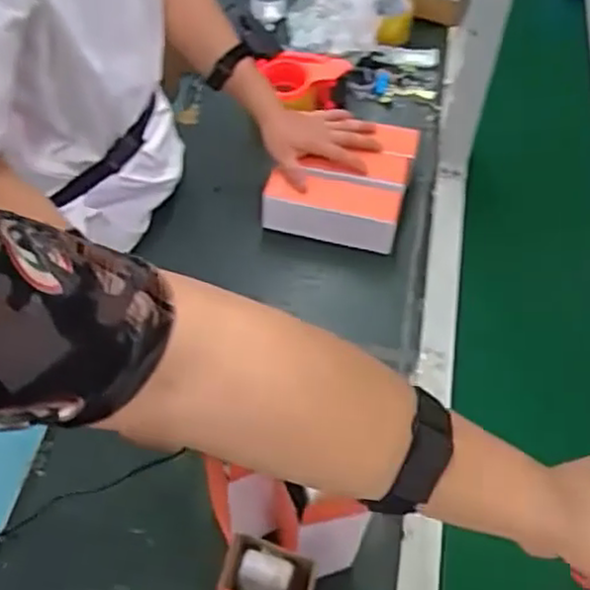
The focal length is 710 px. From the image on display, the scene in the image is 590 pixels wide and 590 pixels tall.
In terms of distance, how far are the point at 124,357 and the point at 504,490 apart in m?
0.232

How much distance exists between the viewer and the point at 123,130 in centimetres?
83.8

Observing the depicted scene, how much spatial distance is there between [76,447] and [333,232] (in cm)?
42.0

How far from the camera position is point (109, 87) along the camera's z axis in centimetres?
73.4

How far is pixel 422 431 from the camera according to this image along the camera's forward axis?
407mm

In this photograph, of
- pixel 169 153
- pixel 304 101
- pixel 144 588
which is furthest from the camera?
pixel 304 101

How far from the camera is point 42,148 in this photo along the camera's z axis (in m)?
0.761

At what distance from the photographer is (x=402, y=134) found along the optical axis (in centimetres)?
99.9

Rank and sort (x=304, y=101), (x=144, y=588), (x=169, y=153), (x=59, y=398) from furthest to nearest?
(x=304, y=101), (x=169, y=153), (x=144, y=588), (x=59, y=398)

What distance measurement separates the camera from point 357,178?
3.147 ft

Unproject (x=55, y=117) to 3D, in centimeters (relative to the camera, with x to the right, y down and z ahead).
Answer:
(-24.8, -18.5, 73.6)

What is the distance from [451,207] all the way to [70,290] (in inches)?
33.67

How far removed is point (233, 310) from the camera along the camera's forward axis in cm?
38.7

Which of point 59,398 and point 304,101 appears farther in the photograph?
point 304,101

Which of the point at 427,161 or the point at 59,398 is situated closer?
the point at 59,398

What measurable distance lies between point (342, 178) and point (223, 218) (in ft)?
0.673

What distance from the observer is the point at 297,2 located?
125.5cm

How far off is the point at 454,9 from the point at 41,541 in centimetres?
103.2

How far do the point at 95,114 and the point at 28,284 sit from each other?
50.2 centimetres

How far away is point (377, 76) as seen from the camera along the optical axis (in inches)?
46.11

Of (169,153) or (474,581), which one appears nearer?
(474,581)

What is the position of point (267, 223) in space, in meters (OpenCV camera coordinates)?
(-0.038, -0.100, 0.986)

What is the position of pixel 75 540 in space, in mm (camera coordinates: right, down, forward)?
(-225, 250, 741)
